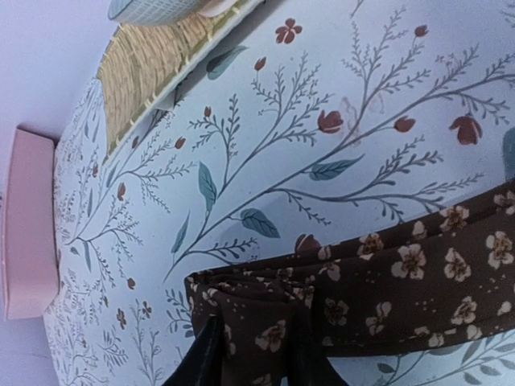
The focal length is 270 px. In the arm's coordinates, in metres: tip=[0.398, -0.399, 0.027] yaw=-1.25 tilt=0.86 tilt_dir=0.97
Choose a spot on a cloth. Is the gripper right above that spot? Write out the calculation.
Cloth: pixel (424, 283)
Where the gripper would land: (255, 327)
Error right in the picture ≈ 0.058 m
Error up in the picture ≈ 0.016 m
Picture right, in the arm's axes = (cos(yaw), sin(yaw)) = (cos(-1.25), sin(-1.25)) = (0.315, -0.949)
Picture up, in the arm's axes = (-sin(yaw), cos(yaw)) = (0.949, 0.315)
Move = error right × picture right + error up × picture up = 0.058 × (0.315, -0.949) + 0.016 × (0.949, 0.315) = (0.033, -0.050) m
Goal = tip + move = (0.398, -0.399) + (0.033, -0.050) = (0.431, -0.449) m
Distance to move = √(0.033² + (-0.050)²) = 0.060 m
Lined up (within 0.02 m)? 0.060 ≥ 0.02, so no
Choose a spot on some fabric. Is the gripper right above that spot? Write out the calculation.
Fabric: pixel (298, 189)
Where the gripper would land: (255, 327)
Error right in the picture ≈ 0.009 m
Error up in the picture ≈ 0.055 m
Picture right, in the arm's axes = (cos(yaw), sin(yaw)) = (cos(-1.25), sin(-1.25)) = (0.315, -0.949)
Picture up, in the arm's axes = (-sin(yaw), cos(yaw)) = (0.949, 0.315)
Move = error right × picture right + error up × picture up = 0.009 × (0.315, -0.949) + 0.055 × (0.949, 0.315) = (0.055, 0.009) m
Goal = tip + move = (0.398, -0.399) + (0.055, 0.009) = (0.453, -0.390) m
Distance to move = √(0.055² + 0.009²) = 0.056 m
Lined up (within 0.02 m)? 0.056 ≥ 0.02, so no
